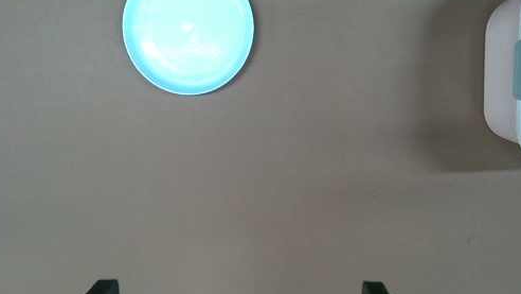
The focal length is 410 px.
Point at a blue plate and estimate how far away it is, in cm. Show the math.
Pixel: (189, 14)
Edges: (123, 27), (253, 27)
Size in pixels = 253 − 123 = 130 px
Physical size ≈ 18.4 cm
Depth = focal length × physical size ÷ size in pixels = 410 × 18.4 ÷ 130 = 58.0 cm
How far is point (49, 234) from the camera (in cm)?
64.5
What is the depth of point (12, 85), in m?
0.61
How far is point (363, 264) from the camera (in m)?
0.64
